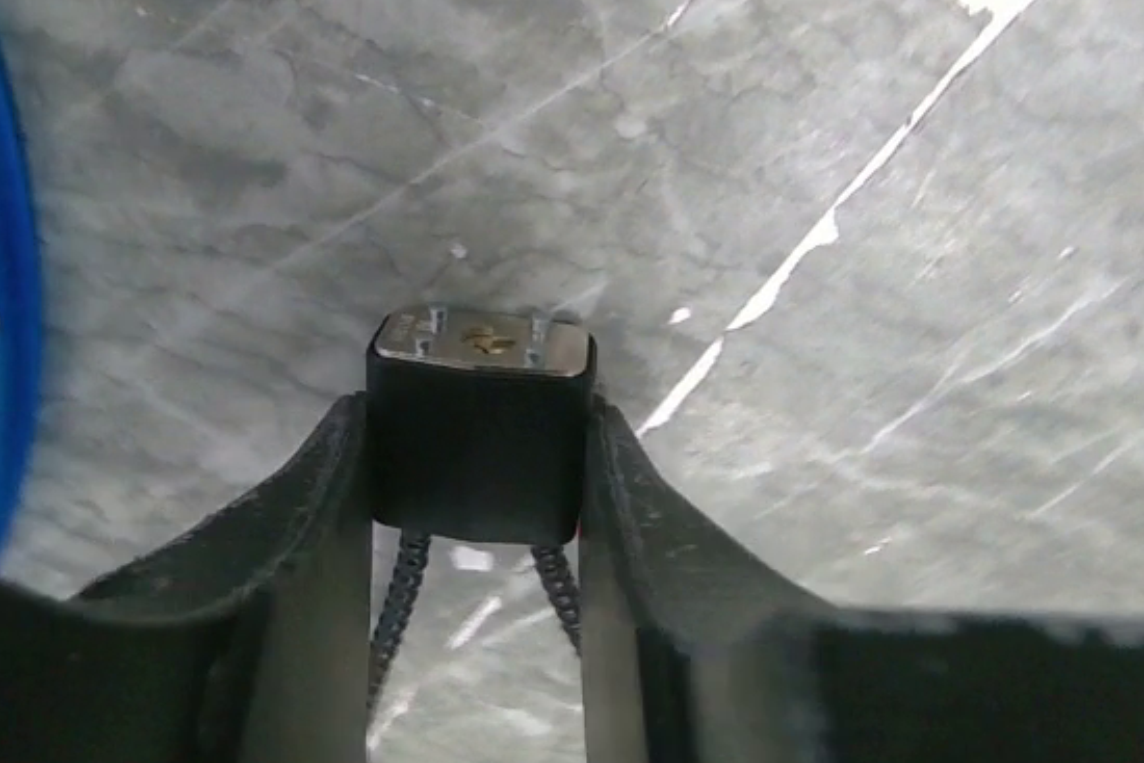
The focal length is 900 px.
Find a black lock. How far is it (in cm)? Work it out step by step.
Location: (479, 375)
Edge pixels: (461, 540), (487, 312)
Size in pixels = √((487 - 461)² + (540 - 312)²) = 229 px
Actual size ≈ 3.5 cm
Depth = focal length · actual size / size in pixels = 900 · 3.5 / 229 = 13.8 cm
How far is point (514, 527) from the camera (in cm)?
13.6
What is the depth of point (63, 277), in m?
0.145
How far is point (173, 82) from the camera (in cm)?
13.1
